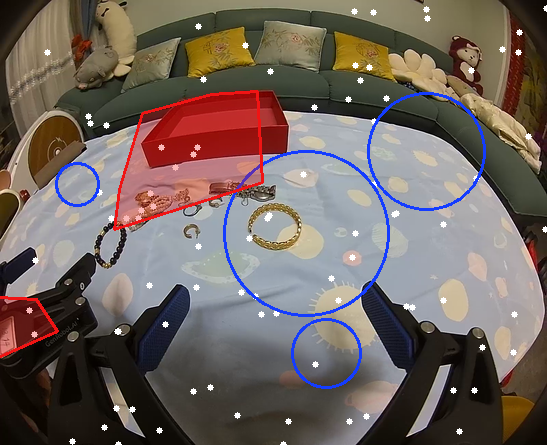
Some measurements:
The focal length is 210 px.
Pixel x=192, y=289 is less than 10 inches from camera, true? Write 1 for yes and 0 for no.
1
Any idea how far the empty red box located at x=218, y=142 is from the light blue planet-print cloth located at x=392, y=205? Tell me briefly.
approx 10.4 inches
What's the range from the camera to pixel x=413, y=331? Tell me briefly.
The depth is 2.4 inches.
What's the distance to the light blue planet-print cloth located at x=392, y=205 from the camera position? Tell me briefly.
Estimated at 9.8 inches.
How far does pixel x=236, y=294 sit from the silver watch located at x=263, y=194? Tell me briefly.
Around 5.1 inches, point to point.
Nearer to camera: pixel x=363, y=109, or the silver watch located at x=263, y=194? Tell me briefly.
Looks like the silver watch located at x=263, y=194.
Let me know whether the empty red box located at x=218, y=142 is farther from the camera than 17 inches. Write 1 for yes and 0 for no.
0
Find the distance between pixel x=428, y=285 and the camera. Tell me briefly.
Roughly 6.7 inches from the viewpoint.
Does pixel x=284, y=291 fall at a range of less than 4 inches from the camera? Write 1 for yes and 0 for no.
0
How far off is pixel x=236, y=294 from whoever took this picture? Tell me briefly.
The camera is 6.8 inches from pixel x=236, y=294.
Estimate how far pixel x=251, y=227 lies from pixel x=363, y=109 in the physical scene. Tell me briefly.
Close to 37.6 inches.
